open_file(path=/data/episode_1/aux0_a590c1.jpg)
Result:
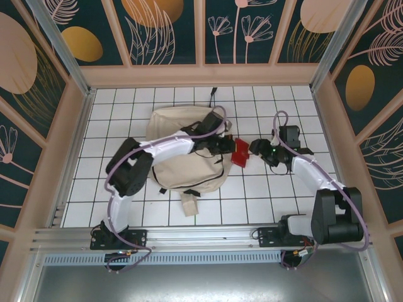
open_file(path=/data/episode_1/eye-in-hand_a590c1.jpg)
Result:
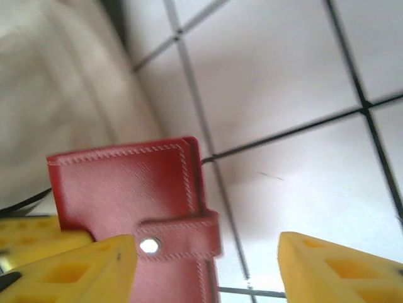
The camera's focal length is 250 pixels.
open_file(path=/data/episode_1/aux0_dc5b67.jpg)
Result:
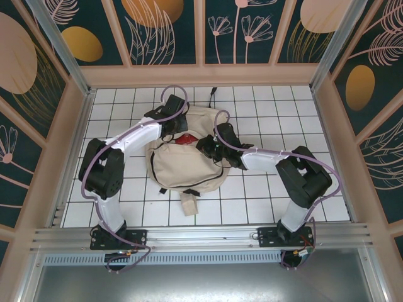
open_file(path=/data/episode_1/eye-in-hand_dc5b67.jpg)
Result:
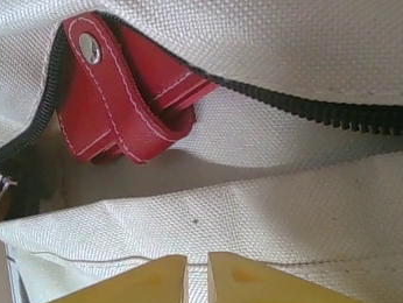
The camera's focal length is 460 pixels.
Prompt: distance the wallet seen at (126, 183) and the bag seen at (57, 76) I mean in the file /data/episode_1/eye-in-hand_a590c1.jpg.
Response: 151 mm

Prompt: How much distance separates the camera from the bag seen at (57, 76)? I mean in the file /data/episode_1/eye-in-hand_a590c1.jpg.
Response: 216 mm

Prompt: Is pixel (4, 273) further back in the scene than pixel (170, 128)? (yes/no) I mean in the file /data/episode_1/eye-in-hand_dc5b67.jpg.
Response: yes

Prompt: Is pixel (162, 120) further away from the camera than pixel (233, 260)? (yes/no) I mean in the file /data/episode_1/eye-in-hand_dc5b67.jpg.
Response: yes

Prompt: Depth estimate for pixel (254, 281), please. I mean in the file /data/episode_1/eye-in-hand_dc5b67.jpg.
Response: 79 mm

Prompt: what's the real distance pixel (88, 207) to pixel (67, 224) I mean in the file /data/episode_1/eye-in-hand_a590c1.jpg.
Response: 16 mm

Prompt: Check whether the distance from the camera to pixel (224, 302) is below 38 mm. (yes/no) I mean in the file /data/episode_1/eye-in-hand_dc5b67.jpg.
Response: no

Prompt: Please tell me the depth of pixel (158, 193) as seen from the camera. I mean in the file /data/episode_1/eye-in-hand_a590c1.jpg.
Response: 124 mm

